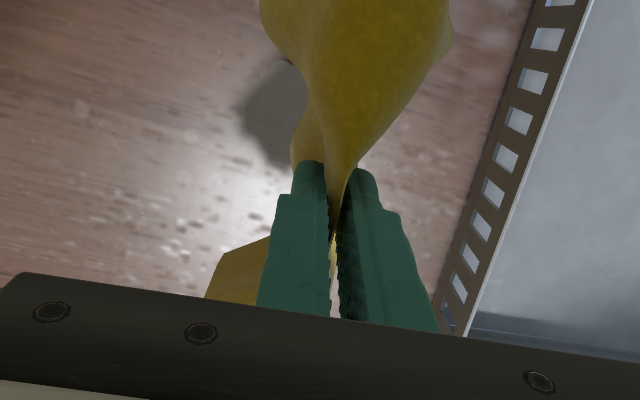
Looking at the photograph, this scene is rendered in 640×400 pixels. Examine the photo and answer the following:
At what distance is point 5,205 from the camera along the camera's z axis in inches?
12.60

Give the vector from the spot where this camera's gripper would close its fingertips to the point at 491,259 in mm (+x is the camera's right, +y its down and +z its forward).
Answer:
(101, 39, 103)

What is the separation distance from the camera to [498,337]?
381 millimetres

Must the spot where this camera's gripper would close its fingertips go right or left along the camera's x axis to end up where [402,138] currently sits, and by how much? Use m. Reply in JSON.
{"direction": "right", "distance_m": 0.052}

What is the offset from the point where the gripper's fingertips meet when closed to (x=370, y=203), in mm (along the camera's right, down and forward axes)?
(12, 4, -36)

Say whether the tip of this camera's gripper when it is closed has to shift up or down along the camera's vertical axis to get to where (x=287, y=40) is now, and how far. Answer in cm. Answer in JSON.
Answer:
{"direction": "up", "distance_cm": 5.7}

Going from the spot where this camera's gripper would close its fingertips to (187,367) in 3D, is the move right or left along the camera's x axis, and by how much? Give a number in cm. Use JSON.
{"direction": "left", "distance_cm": 2.1}

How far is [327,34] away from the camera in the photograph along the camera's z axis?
0.477 ft

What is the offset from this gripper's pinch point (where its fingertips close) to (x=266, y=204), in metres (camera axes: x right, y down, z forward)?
(-0.042, 0.006, 0.148)

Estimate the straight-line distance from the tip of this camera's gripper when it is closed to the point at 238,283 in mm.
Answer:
55

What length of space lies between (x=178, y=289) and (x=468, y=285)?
209 millimetres

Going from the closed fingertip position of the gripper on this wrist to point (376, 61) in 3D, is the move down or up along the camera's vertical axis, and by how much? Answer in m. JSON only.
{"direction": "up", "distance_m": 0.037}

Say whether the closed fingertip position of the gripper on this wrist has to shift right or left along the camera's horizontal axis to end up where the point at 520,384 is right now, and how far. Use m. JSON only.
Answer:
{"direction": "right", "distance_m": 0.025}

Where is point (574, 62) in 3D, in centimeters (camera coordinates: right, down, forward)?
(16.6, -9.0, 30.8)

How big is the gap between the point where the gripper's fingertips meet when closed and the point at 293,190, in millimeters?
34

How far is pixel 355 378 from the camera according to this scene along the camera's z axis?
0.07 m

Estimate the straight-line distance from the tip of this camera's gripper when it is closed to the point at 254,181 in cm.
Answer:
15.0

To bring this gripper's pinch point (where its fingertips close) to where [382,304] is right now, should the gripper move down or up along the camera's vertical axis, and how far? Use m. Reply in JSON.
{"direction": "down", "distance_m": 0.025}

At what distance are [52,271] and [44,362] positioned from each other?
0.33 meters
